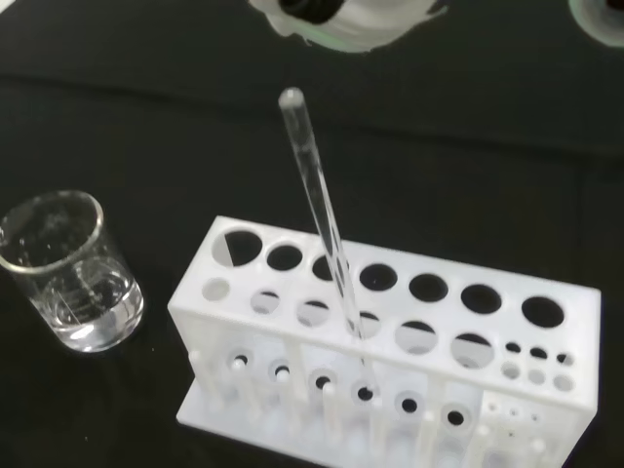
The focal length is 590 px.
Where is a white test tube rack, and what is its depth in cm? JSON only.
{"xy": [297, 400], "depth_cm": 36.2}
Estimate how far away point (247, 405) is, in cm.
36.6
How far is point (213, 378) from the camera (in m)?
0.369
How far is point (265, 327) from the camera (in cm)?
32.4
